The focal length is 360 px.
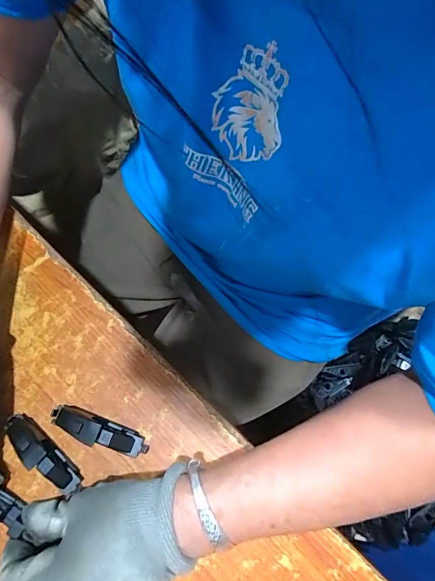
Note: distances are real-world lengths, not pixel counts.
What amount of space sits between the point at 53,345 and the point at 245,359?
0.199 m

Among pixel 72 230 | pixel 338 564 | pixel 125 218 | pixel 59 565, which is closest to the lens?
pixel 59 565

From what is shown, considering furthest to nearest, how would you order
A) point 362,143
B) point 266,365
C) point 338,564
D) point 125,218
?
point 125,218
point 266,365
point 338,564
point 362,143

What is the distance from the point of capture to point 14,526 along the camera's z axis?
0.268m

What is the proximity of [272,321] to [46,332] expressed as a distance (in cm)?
23.1

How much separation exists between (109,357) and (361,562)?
0.839ft

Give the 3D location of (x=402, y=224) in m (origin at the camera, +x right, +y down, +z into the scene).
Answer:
(0.098, -0.035, 0.192)

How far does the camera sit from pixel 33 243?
344 millimetres

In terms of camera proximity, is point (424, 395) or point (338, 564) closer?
point (424, 395)

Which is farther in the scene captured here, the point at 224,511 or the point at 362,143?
the point at 224,511

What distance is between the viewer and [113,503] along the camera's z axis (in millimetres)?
241

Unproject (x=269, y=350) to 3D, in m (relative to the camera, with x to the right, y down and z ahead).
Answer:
(0.060, 0.069, 0.414)

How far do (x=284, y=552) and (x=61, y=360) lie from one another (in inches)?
9.35

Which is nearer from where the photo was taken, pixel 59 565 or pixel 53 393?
pixel 59 565

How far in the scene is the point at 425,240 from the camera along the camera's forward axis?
184 mm

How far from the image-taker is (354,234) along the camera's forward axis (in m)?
0.220

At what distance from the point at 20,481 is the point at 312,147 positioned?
1.091 ft

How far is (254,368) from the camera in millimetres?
406

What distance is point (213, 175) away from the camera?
0.292 meters

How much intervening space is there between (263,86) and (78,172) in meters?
0.408

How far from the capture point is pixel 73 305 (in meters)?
0.329

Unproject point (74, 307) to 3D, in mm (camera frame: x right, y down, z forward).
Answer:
(-130, 15, 328)

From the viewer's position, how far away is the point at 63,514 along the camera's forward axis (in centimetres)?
25.5
